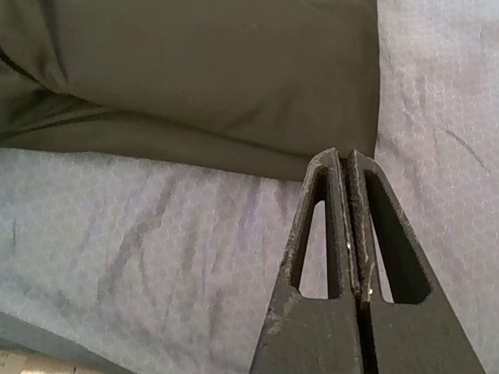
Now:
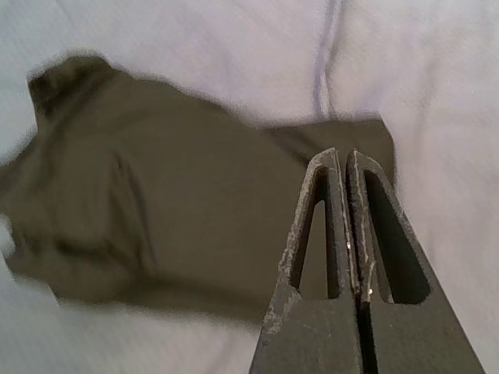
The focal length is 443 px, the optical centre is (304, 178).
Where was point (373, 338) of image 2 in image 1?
on the gripper
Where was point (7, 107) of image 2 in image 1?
out of view
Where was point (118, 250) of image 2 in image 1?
[13, 55]
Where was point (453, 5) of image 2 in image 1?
out of view
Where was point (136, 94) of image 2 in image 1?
out of view
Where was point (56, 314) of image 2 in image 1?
out of view
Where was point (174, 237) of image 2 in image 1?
[94, 48]
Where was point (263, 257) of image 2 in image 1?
[215, 76]
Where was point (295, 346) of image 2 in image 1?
on the gripper
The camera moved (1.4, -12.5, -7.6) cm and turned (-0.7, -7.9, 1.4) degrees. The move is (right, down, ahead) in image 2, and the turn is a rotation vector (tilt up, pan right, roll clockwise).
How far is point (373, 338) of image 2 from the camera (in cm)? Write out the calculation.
Same point in image 1: it moves with the camera, so can't triangulate
Depth by eye ~ 7.7 cm
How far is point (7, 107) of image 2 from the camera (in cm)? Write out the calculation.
Same point in image 1: out of view, so can't triangulate
Depth by eye ~ 45.4 cm
